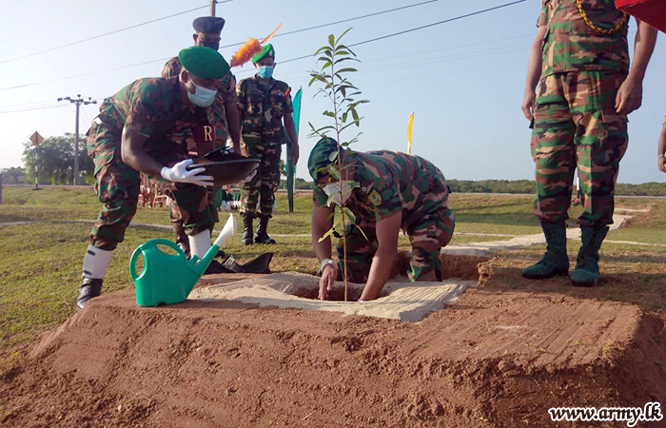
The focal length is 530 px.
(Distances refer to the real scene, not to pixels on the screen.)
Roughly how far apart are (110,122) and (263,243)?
313 centimetres

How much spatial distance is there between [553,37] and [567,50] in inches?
6.3

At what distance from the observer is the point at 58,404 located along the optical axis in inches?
89.9

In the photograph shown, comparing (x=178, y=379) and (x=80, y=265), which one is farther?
(x=80, y=265)

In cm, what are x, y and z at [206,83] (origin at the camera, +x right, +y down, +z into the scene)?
(-79, -82, 332)

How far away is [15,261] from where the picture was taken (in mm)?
5473

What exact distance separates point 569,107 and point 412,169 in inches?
41.7

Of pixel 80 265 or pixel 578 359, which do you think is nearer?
pixel 578 359

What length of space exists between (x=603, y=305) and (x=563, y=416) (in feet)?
3.46

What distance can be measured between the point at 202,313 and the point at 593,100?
257 centimetres

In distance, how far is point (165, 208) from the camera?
640 inches

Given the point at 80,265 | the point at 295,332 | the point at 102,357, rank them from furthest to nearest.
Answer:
the point at 80,265 → the point at 102,357 → the point at 295,332

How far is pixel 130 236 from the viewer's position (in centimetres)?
734

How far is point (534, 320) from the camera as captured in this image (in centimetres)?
234

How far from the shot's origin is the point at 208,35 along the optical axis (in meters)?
5.20

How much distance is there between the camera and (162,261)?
2.76 m

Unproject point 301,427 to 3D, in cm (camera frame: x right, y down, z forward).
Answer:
(-11, 74, 184)

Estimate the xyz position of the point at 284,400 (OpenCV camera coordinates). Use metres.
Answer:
(-0.18, 0.69, 1.96)

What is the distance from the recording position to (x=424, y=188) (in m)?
3.79

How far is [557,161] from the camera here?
340cm

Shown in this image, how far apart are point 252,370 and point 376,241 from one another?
78.1 inches

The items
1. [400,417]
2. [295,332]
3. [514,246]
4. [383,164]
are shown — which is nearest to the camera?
[400,417]

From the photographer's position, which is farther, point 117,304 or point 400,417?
point 117,304
